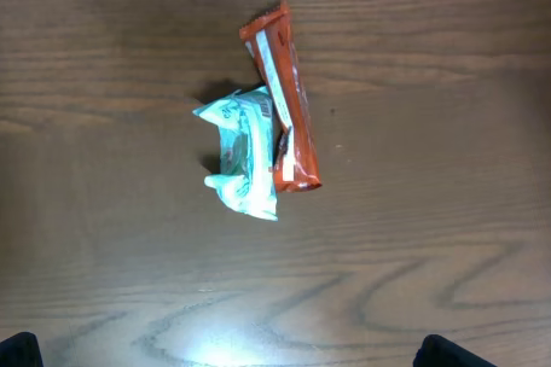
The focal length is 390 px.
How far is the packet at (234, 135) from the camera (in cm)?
34.3
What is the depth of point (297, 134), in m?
0.365
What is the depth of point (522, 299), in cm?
41.1
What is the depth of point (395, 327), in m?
0.398
